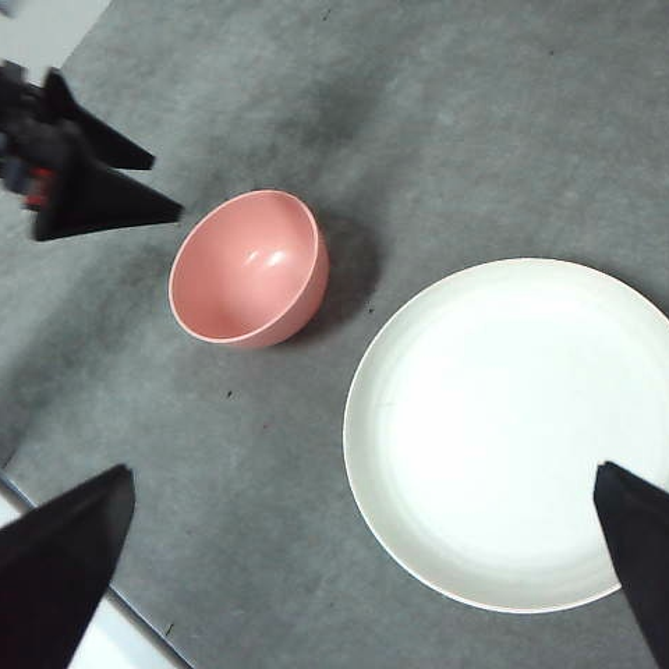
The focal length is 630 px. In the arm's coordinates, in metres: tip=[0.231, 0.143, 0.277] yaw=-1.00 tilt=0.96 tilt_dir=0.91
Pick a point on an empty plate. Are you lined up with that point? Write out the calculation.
Empty plate: pixel (527, 434)
Going straight down, the gripper lands at: (562, 612)
Gap right in the image ~ -0.008 m
Gap up in the image ~ 0.095 m
Image right, in the arm's axes = (cos(yaw), sin(yaw)) = (cos(-1.00), sin(-1.00)) = (0.540, -0.841)
Image up, in the arm's axes = (-sin(yaw), cos(yaw)) = (0.841, 0.540)
Move = gap right * image right + gap up * image up = -0.008 * (0.540, -0.841) + 0.095 * (0.841, 0.540) = (0.076, 0.058) m
New position = tip + move = (0.231, 0.143) + (0.076, 0.058) = (0.307, 0.201) m
Distance to move = sqrt(0.076**2 + 0.058**2) = 0.096 m
Lined up (within 0.02 m)? 0.096 >= 0.02, so no
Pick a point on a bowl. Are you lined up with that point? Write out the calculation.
Bowl: pixel (248, 269)
Going straight down, the gripper lands at: (562, 612)
Gap right in the image ~ -0.199 m
Gap up in the image ~ 0.247 m
Image right, in the arm's axes = (cos(yaw), sin(yaw)) = (cos(-1.00), sin(-1.00)) = (0.540, -0.841)
Image up, in the arm's axes = (-sin(yaw), cos(yaw)) = (0.841, 0.540)
Move = gap right * image right + gap up * image up = -0.199 * (0.540, -0.841) + 0.247 * (0.841, 0.540) = (0.100, 0.301) m
New position = tip + move = (0.231, 0.143) + (0.100, 0.301) = (0.331, 0.444) m
Distance to move = sqrt(0.100**2 + 0.301**2) = 0.317 m
Lined up (within 0.02 m)? 0.317 >= 0.02, so no
